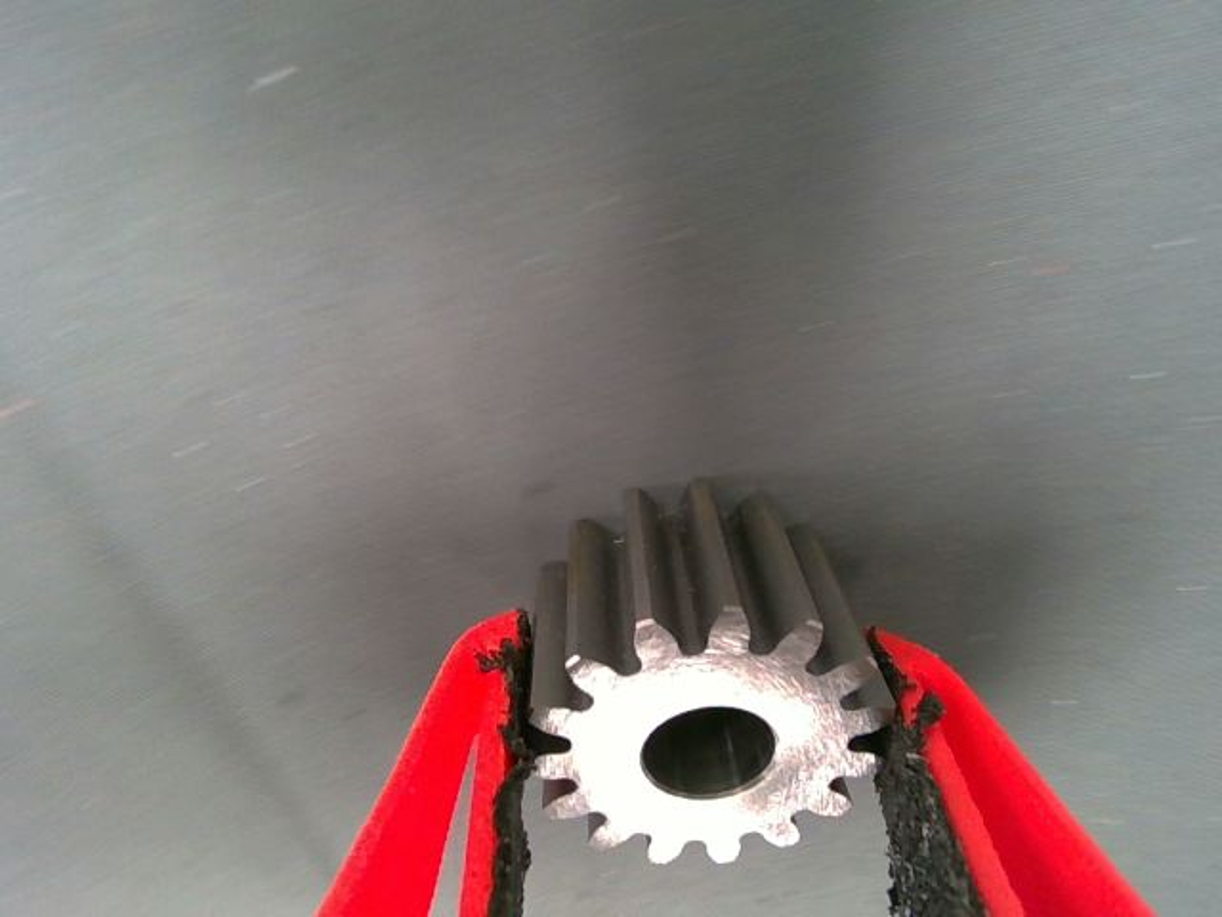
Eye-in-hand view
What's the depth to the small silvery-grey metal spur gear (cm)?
7.7 centimetres
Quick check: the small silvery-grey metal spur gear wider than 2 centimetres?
yes
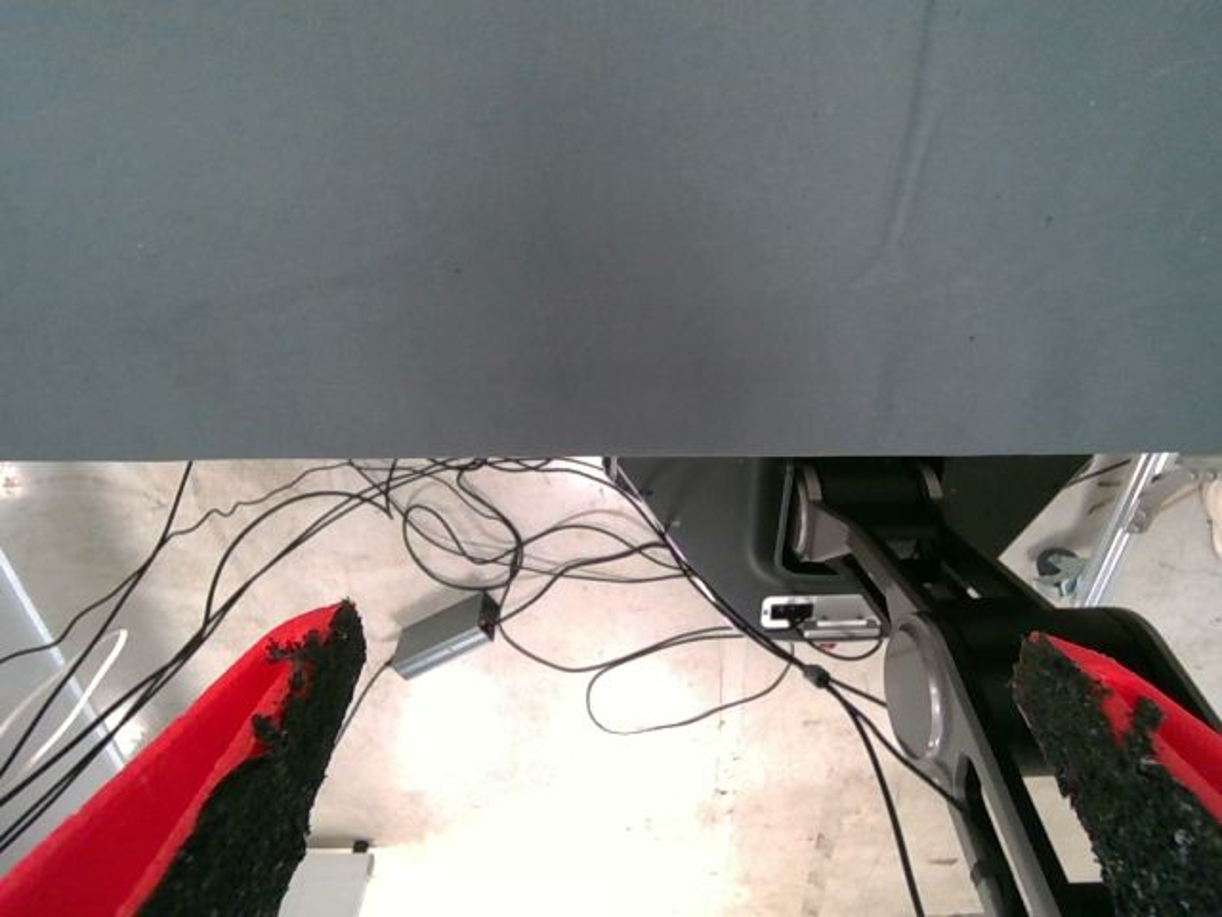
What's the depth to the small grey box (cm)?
144.8 centimetres
